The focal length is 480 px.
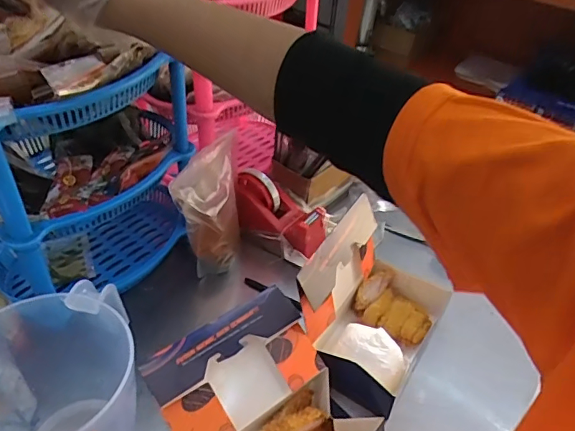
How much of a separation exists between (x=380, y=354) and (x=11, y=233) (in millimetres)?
427

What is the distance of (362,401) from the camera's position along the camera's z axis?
565 millimetres

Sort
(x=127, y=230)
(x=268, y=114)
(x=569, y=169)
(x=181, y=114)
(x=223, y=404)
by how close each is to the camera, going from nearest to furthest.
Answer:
(x=569, y=169) → (x=268, y=114) → (x=223, y=404) → (x=181, y=114) → (x=127, y=230)

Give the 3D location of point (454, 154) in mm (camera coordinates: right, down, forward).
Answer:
(97, -35, 282)

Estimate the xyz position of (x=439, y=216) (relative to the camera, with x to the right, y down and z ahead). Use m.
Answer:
(0.091, 0.001, 0.292)

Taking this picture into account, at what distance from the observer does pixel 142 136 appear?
686 millimetres

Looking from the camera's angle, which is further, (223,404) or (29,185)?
(29,185)

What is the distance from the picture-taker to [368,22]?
258.4cm

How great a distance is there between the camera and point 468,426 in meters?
0.54

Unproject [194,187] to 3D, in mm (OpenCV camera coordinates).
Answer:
(-116, -34, 602)

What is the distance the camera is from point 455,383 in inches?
23.23

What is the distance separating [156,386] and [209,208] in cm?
22.9

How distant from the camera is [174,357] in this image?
19.46 inches

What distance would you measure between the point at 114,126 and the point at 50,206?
0.470 ft

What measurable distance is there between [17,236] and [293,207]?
1.273ft

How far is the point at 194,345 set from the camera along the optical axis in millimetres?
505

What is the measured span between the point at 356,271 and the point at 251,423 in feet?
0.75

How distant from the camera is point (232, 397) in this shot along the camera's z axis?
0.49 meters

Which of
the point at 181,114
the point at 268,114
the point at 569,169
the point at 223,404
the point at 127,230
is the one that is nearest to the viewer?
the point at 569,169

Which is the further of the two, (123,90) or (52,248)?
(52,248)

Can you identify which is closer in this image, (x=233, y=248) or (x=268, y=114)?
(x=268, y=114)

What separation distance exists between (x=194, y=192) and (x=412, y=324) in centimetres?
32.9

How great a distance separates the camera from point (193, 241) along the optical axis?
0.67 meters
